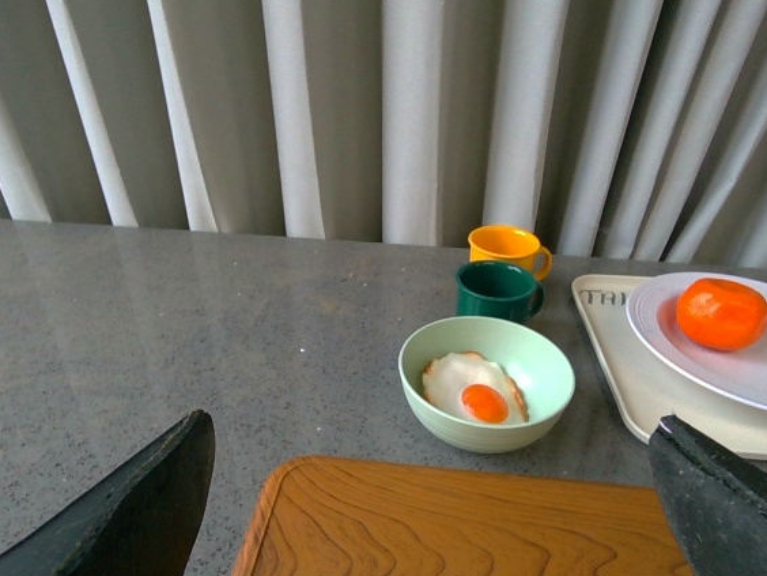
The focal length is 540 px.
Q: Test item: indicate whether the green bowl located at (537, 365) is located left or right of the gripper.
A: right
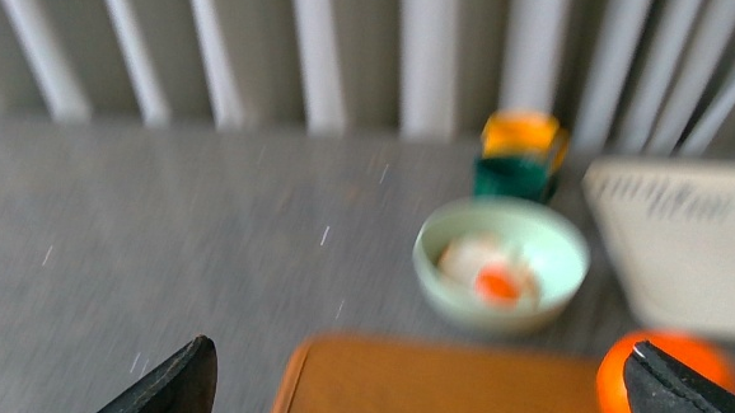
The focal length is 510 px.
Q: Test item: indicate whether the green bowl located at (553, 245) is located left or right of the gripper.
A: right
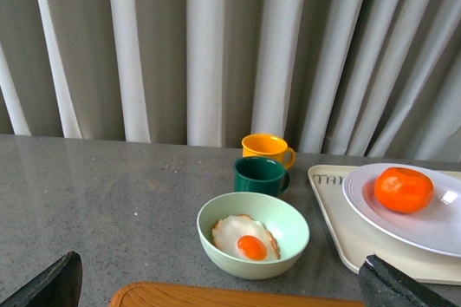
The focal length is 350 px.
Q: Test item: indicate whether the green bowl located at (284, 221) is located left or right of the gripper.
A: right
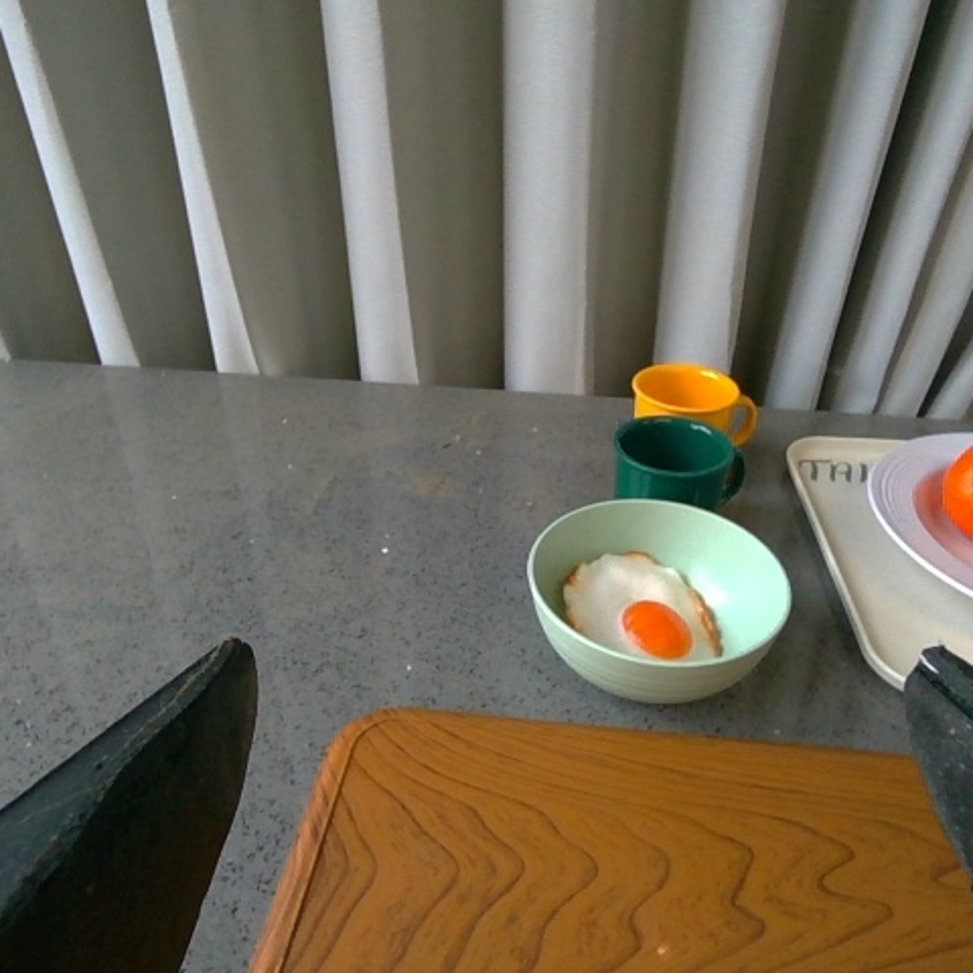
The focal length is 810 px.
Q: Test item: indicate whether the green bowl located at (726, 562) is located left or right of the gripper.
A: right
